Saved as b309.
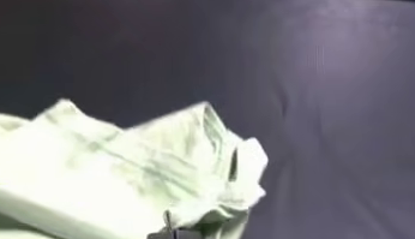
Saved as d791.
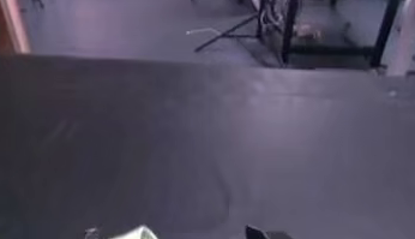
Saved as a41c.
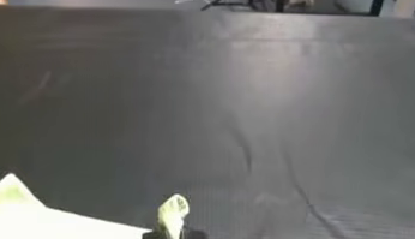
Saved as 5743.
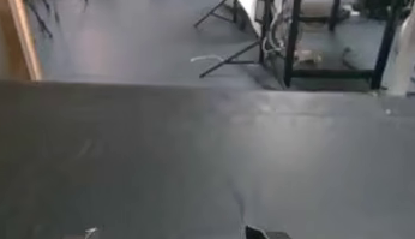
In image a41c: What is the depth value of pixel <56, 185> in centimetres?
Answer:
25.5
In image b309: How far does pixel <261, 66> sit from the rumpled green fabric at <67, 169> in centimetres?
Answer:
22.2
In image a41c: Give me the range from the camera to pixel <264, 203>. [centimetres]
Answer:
25.4
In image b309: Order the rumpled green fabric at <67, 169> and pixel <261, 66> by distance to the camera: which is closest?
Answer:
rumpled green fabric at <67, 169>
